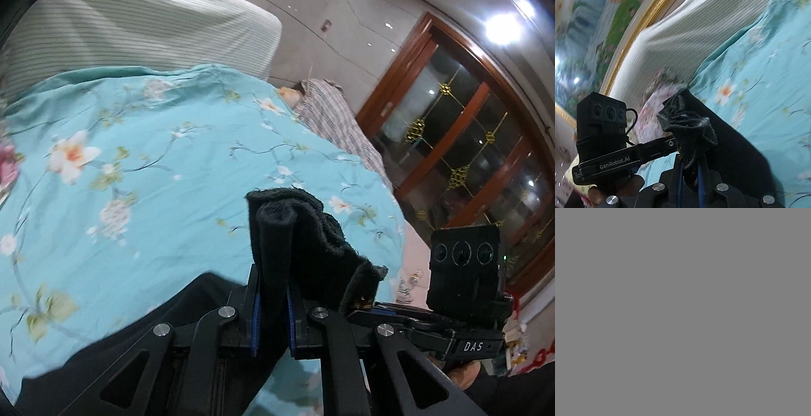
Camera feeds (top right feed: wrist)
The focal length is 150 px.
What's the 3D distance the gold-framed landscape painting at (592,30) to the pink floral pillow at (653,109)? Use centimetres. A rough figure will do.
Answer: About 73 centimetres.
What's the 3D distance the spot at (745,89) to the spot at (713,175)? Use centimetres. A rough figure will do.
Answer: About 36 centimetres.
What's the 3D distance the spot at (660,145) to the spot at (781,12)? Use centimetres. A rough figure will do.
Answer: About 56 centimetres.
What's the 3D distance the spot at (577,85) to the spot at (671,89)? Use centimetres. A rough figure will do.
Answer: About 103 centimetres.
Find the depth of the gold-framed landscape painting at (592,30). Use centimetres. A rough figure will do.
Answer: About 81 centimetres.
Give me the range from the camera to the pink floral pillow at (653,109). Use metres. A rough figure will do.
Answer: About 0.69 metres.
